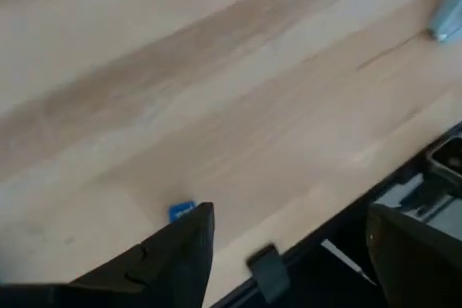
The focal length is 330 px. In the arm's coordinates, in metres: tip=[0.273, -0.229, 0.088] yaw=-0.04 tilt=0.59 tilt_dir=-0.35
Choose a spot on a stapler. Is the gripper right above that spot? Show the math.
Stapler: pixel (461, 14)
Going straight down, the gripper lands at: (185, 120)
Gap right in the picture ≈ 0.208 m
Gap up in the picture ≈ 0.042 m
Picture right, in the arm's axes = (cos(yaw), sin(yaw)) = (cos(-0.04), sin(-0.04)) = (0.999, -0.040)
Picture up, in the arm's axes = (-sin(yaw), cos(yaw)) = (0.040, 0.999)
Move = gap right × picture right + gap up × picture up = 0.208 × (0.999, -0.040) + 0.042 × (0.040, 0.999) = (0.209, 0.034) m
Target = tip + move = (0.273, -0.229) + (0.209, 0.034) = (0.482, -0.195) m
Distance to move = √(0.209² + 0.034²) = 0.212 m
Lined up (within 0.02 m)? 0.212 ≥ 0.02, so no
